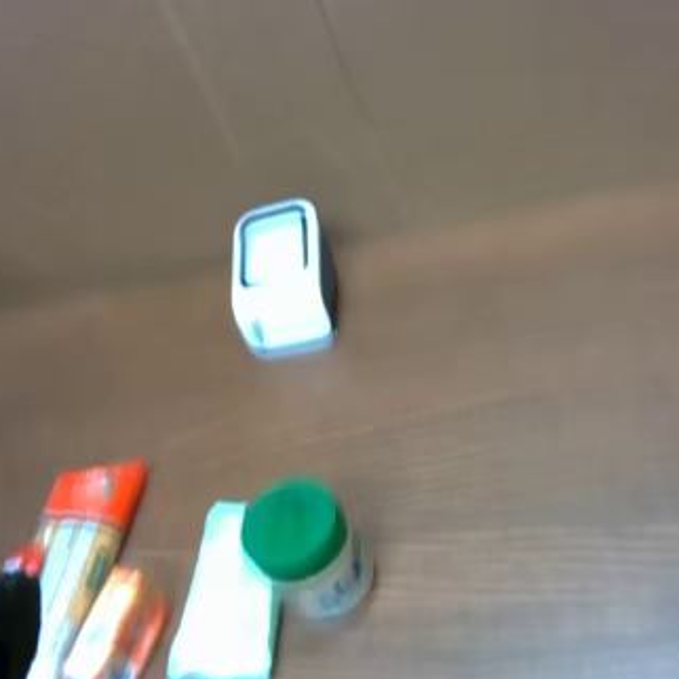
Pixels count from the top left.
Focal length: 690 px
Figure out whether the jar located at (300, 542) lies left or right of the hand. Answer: Looks like left.
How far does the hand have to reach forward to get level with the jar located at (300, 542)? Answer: 26.1 centimeters ahead.
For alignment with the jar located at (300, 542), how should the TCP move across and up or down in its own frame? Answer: It's 4.3 centimeters left and 20.3 centimeters down in the gripper's frame.
